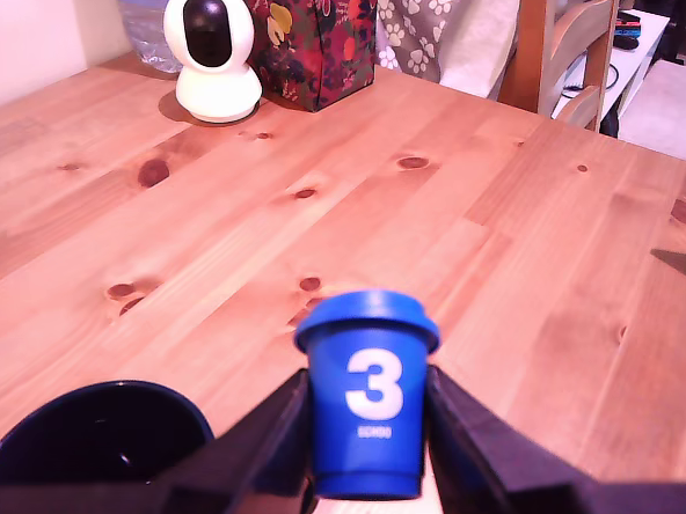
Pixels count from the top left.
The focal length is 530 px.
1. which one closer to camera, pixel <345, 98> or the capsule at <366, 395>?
I'd say the capsule at <366, 395>.
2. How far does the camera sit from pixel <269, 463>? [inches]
Roughly 4 inches from the viewpoint.
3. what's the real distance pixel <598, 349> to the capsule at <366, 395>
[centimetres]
approx 28 centimetres
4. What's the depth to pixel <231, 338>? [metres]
Pixel <231, 338> sits about 0.34 metres away.
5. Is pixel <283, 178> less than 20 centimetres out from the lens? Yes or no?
no
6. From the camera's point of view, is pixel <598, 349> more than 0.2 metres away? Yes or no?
yes
